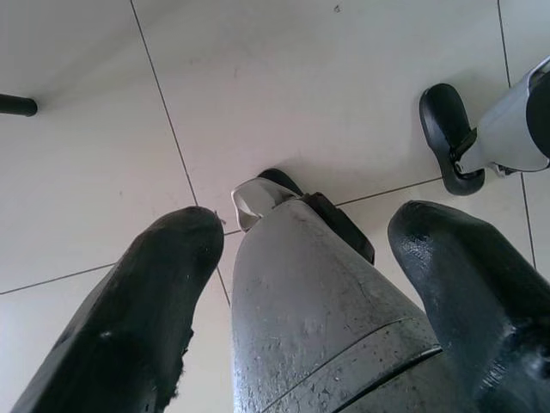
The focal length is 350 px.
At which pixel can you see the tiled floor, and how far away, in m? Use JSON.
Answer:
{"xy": [283, 94], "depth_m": 0.597}

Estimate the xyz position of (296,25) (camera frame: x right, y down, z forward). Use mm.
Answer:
(30, -297, 575)

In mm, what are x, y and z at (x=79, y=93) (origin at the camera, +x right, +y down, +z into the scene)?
(-341, -194, 599)

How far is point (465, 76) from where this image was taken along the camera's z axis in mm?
595

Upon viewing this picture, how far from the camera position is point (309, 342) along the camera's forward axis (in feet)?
0.373

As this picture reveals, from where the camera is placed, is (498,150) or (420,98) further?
(420,98)

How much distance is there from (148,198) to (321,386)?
0.590 meters

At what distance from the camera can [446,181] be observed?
624mm

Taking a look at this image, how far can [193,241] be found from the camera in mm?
88

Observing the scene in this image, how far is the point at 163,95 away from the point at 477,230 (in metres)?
0.608

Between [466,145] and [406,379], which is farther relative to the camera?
[466,145]

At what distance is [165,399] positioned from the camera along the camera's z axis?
2.87 inches

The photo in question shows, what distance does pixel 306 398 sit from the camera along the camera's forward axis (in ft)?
0.332

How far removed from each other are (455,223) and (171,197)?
23.52 inches

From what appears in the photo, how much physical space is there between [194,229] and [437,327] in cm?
6.3

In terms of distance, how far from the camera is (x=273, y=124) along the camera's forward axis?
606 mm

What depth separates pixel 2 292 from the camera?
0.685 m

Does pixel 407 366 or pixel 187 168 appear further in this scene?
pixel 187 168
